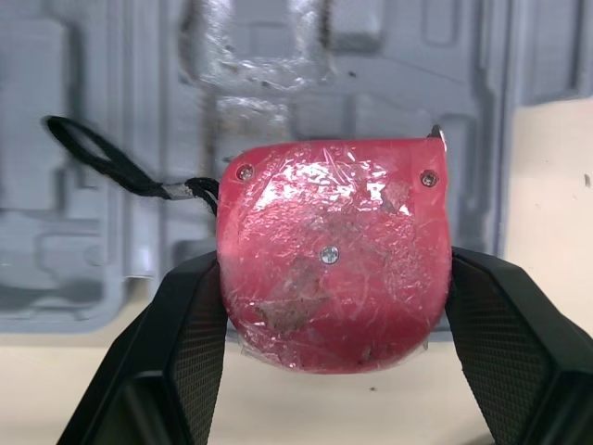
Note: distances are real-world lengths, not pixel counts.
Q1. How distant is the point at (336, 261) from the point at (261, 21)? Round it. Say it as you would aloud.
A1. Nine centimetres.

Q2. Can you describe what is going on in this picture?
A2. A worn, reddish-pink object with screws in its face and a black wrist strap is between two black gripper fingers. Behind it is a grey molded plastic item with recesses, resting on a pale surface.

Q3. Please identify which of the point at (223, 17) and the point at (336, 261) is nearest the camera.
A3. The point at (336, 261).

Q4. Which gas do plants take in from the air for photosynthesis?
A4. Carbon dioxide

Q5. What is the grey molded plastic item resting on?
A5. It is resting on a pale, cream-coloured surface.

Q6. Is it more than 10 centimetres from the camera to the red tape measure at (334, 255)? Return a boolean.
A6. False

